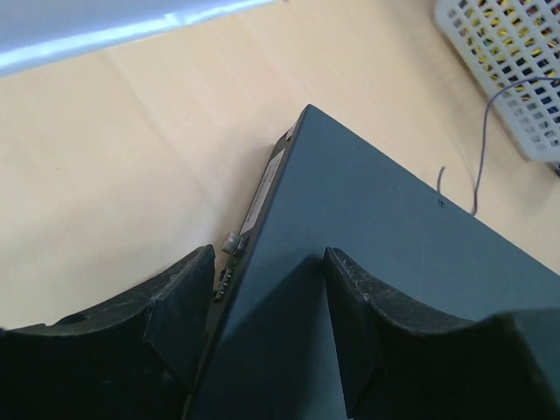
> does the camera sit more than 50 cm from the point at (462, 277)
No
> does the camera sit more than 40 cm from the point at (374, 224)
No
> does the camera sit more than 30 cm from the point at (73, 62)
No
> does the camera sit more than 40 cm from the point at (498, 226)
No
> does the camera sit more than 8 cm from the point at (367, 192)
Yes
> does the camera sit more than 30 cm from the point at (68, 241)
No
